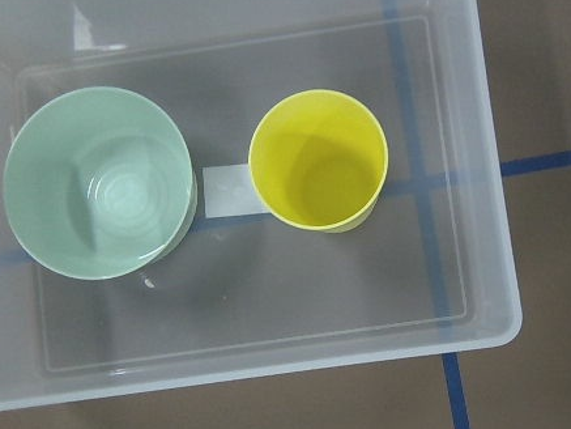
Q: Wider than 60 millimetres? I mean the mint-green bowl.
A: Yes.
Q: For this image, determine the depth of the mint-green bowl. Roughly is fine. Write numbers in words.
A: Four hundred twenty-five millimetres.
Q: From the camera, how far is the yellow cup? Roughly is fine. Write numbers in words.
A: Four hundred three millimetres.
Q: Give me the direct distance from the mint-green bowl at (98, 171) to the yellow cup at (319, 148). Roughly is fine. Write numbers in words.
A: One hundred fifty-nine millimetres.
